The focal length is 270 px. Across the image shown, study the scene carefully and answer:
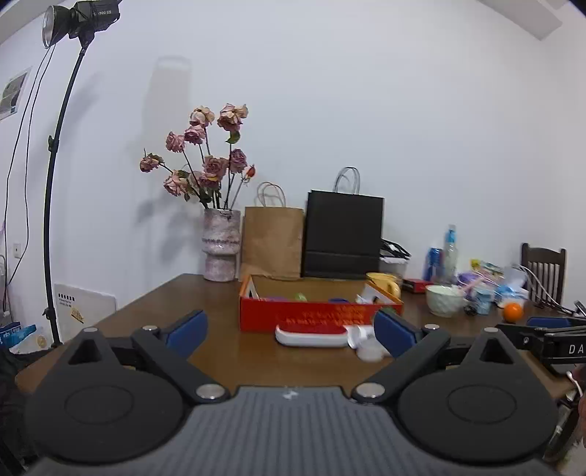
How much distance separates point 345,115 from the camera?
953 millimetres

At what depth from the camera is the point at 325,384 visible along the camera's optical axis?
34.1 centimetres

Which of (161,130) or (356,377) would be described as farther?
(161,130)

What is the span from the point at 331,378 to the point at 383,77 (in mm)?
1111

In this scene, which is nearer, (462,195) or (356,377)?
(356,377)

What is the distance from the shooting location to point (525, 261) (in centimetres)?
91.0

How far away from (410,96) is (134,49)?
4.232 ft

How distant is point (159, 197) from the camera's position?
965mm

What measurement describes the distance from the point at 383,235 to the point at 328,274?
28.5 centimetres

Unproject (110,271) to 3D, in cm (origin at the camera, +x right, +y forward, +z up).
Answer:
(-78.2, 98.3, -11.5)

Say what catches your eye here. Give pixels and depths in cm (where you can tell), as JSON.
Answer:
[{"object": "wooden table", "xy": [227, 351], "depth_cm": 41.4}, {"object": "light stand", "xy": [49, 182]}, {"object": "open red cardboard box", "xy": [311, 314], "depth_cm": 50.7}, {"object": "black bag", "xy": [342, 234], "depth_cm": 87.9}, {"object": "white-and-red case", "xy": [311, 335], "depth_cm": 46.0}, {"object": "brown bag", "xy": [273, 241], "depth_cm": 92.1}]

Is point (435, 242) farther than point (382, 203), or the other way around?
point (435, 242)

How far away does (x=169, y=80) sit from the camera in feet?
3.028

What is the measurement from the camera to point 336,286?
29.30 inches

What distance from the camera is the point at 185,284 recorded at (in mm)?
804

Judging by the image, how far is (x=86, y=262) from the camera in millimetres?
975

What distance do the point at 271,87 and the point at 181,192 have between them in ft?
1.798

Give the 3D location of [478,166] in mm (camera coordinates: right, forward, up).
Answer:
(829, 974, 345)
